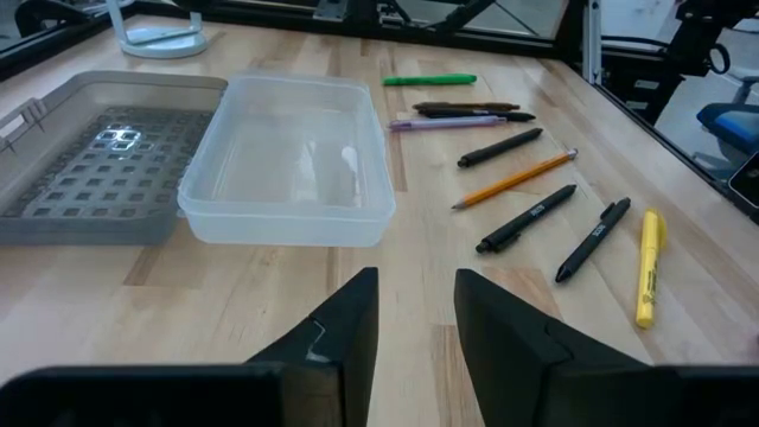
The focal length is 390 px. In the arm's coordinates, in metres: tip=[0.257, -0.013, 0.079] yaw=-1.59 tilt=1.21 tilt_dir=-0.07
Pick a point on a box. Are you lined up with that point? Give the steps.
Box: at (291, 160)
Where the gripper would land if lowered vertically: below the picture
Gap right in the picture ≈ -0.080 m
Gap up in the picture ≈ 0.223 m
Picture right, in the arm's axes = (cos(yaw), sin(yaw)) = (cos(-1.59), sin(-1.59)) = (-0.019, -1.000)
Picture up, in the arm's axes = (-sin(yaw), cos(yaw)) = (1.000, -0.019)
Move = gap right × picture right + gap up × picture up = -0.080 × (-0.019, -1.000) + 0.223 × (1.000, -0.019) = (0.225, 0.076) m
New position = tip + move = (0.257, -0.013) + (0.225, 0.076) = (0.482, 0.063) m
Length of the move = √(0.225² + 0.076²) = 0.237 m
Lined up (within 0.02 m)? 0.237 ≥ 0.02, so no
